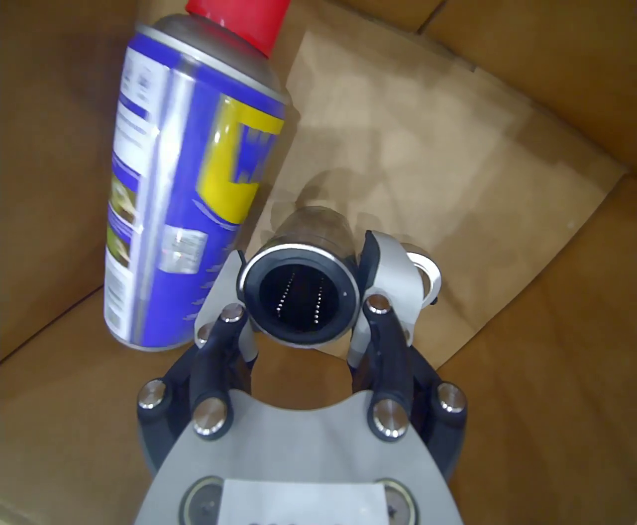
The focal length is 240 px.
[request] Seen from the camera, which is farther off, the spot at 558,203 or the short metal cylinder located at 303,299?
[reply] the spot at 558,203
[request] Between the blue-and-yellow spray can located at 184,199 and the cardboard box located at 448,164, what's the distance?
[reply] 13.2 cm
[request] camera to the cardboard box located at 448,164 distance pls
[reply] 12.6 cm
[request] Camera distance of the spot at 131,145?
[reply] 7.8 cm
[request] Can you tell how far the spot at 361,160 is from the camera?
[reply] 13.2 cm
[request] Let me know how far beyond the blue-and-yellow spray can located at 184,199 the spot at 52,372 sits along the viewing direction.
[reply] 3.7 cm
[request] For the log: distance between the spot at 361,160 and the short metal cylinder located at 303,299?
[reply] 8.5 cm
[request] What is the distance between the camera and the spot at 295,61?
[reply] 11.4 cm
